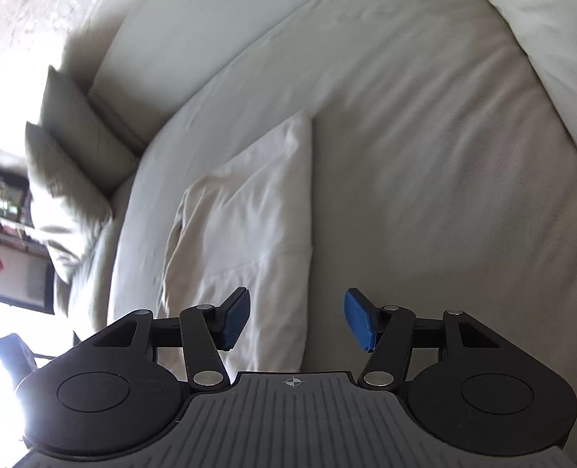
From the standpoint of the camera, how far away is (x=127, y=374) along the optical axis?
0.179 ft

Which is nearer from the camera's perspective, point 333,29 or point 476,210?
point 476,210

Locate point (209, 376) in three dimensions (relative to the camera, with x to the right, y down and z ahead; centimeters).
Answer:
(-1.9, 3.3, 6.0)

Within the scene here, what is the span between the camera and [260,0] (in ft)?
1.21

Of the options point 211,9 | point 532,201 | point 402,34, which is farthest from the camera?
point 211,9

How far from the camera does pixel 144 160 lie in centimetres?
67.3

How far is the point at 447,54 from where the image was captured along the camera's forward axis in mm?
175

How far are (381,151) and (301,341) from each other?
13.2 cm

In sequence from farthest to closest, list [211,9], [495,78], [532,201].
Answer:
[211,9]
[495,78]
[532,201]

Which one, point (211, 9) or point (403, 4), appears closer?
point (403, 4)

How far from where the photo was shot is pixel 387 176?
17.3 centimetres

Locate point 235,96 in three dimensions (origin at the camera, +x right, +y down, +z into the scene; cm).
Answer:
(-8.0, -20.8, 39.6)

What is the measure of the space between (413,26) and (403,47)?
0.106ft

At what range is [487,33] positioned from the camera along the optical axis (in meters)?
0.15

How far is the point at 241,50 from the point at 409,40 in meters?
0.37

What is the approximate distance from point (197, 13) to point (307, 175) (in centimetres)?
44.9

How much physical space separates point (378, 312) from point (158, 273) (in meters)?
0.39

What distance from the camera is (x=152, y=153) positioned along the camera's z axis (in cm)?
62.2

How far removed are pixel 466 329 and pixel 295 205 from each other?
15.2 cm

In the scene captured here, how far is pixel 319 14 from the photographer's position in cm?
31.6

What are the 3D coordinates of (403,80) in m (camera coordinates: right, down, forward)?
(0.093, -0.126, 0.199)

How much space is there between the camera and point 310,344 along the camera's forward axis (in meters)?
0.17

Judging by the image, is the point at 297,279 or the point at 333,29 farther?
the point at 333,29
